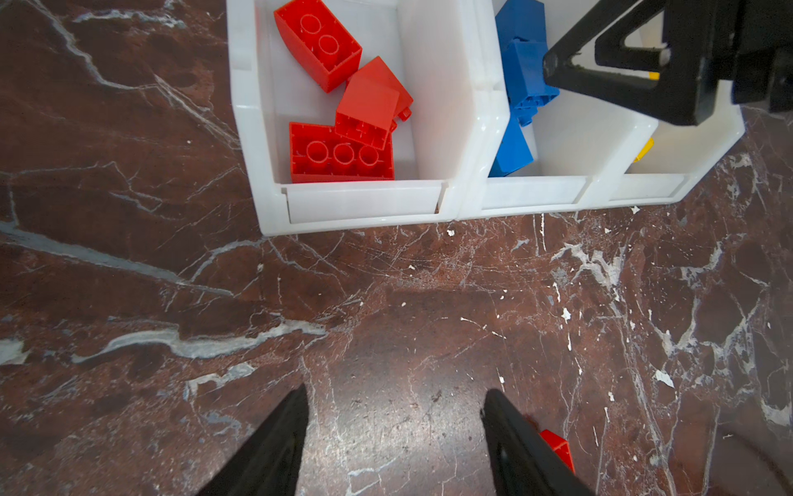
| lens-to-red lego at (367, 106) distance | 16 cm |
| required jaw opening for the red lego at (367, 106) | 3 cm |
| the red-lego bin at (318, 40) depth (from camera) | 18 cm |
